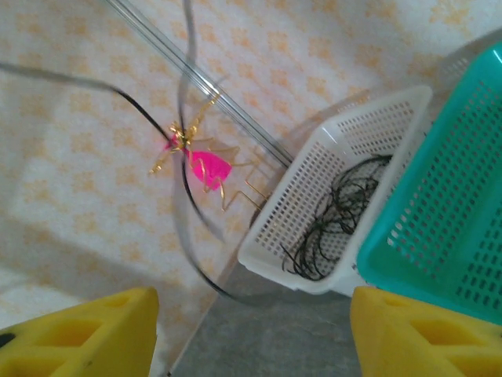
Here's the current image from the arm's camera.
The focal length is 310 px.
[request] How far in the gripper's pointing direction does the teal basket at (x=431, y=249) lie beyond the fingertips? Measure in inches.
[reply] 8.4
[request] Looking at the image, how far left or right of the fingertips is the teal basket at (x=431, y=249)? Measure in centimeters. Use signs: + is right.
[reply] 20.2
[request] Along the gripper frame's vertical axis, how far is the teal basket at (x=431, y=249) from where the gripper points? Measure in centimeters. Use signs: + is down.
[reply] 14.4
